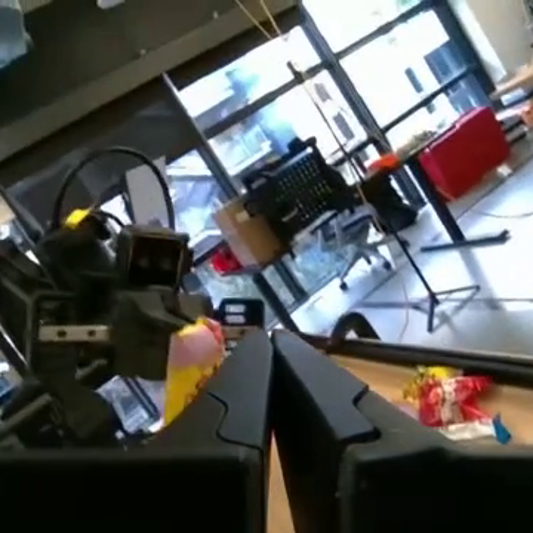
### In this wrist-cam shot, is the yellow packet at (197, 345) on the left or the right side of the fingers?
left

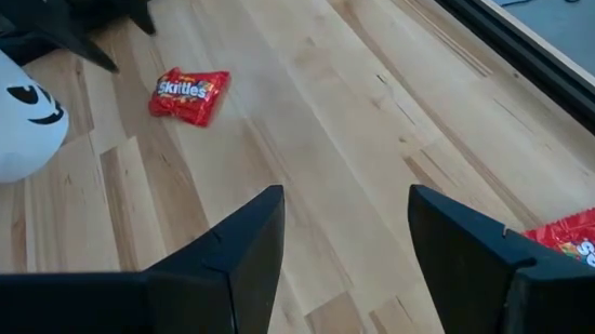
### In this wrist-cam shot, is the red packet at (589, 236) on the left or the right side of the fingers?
right

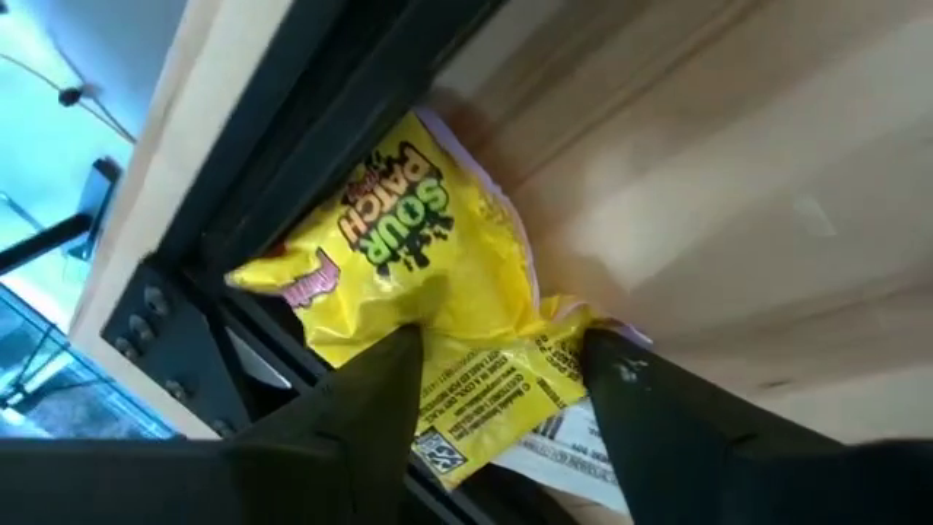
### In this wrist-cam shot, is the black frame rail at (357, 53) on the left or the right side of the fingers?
left

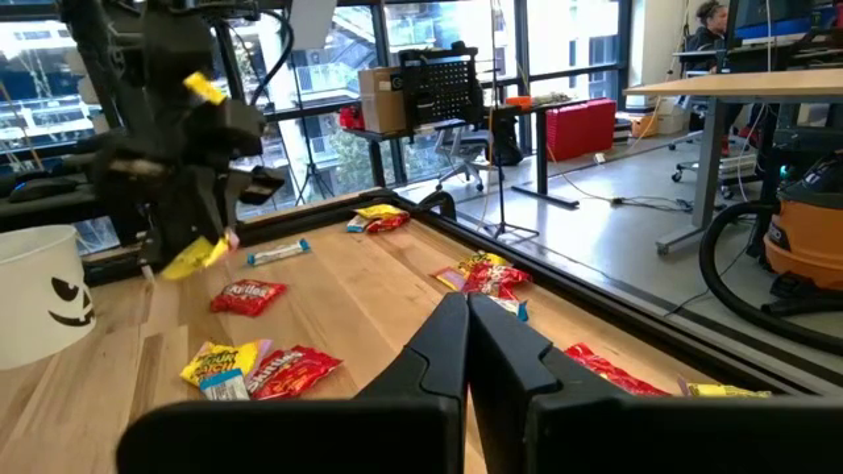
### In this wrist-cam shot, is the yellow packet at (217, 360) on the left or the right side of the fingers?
left

